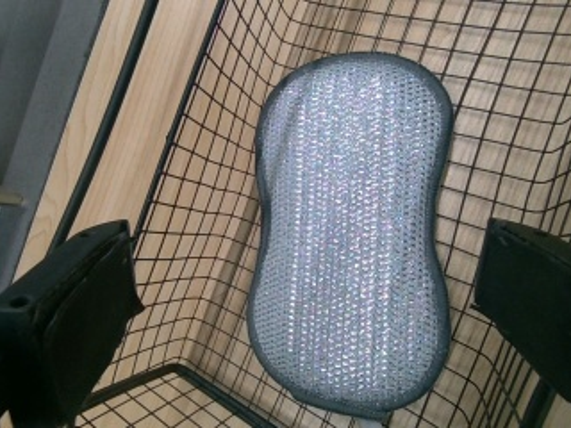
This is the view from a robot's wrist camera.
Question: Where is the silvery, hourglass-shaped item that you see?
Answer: It is lying inside the black wire basket.

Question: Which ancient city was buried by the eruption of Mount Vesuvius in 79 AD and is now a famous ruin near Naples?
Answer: Pompeii

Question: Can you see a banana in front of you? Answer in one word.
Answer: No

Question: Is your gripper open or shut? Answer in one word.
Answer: Open

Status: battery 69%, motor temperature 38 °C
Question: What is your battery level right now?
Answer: 69%

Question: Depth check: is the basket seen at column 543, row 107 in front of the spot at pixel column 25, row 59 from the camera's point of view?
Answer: Yes

